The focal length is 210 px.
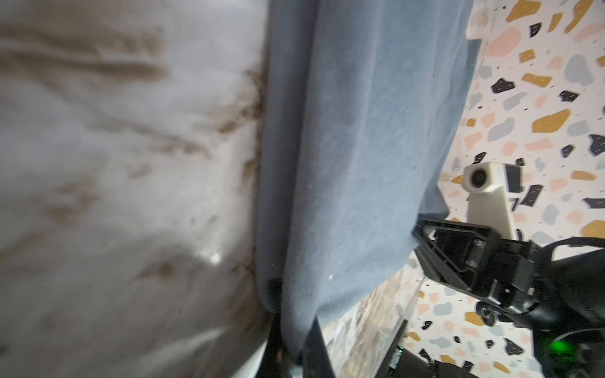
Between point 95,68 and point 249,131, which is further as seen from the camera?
point 249,131

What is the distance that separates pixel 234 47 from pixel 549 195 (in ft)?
2.466

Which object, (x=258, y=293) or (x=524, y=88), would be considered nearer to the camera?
(x=258, y=293)

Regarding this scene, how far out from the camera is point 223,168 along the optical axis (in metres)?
0.053

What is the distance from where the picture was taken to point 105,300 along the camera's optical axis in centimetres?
4.2

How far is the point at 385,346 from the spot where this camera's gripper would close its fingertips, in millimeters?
384

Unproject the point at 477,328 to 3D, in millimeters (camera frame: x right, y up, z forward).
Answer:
(507, -344, 599)

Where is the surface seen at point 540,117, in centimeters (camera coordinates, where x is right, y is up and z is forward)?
(56.5, 17.5, 49.6)

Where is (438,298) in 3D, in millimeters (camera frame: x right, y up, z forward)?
(429, -289, 653)

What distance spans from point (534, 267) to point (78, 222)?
1.013ft

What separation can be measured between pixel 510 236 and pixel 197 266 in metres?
0.309

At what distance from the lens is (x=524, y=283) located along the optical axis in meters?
0.193

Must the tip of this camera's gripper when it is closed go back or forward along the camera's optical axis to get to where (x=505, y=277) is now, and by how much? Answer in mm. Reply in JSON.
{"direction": "forward", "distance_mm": 105}

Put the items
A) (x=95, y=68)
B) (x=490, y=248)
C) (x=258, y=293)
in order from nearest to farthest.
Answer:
(x=95, y=68) < (x=258, y=293) < (x=490, y=248)

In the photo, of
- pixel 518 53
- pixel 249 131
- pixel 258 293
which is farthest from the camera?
pixel 518 53

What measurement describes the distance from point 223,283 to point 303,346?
3.3cm

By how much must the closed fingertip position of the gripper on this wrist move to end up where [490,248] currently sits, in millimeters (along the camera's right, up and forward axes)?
(195, 3, 120)

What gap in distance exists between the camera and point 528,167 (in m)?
0.514

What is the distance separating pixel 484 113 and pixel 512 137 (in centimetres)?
8.4

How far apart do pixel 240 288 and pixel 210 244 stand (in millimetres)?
21

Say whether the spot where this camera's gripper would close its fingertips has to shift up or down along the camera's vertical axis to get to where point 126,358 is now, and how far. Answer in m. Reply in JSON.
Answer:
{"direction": "up", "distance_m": 0.017}

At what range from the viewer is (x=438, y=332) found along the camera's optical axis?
66.4 cm

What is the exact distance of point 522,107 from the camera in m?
0.512

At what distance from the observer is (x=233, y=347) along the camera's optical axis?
74 mm

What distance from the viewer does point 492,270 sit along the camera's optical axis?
8.26 inches

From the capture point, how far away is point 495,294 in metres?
0.195

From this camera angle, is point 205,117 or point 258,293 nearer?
point 205,117
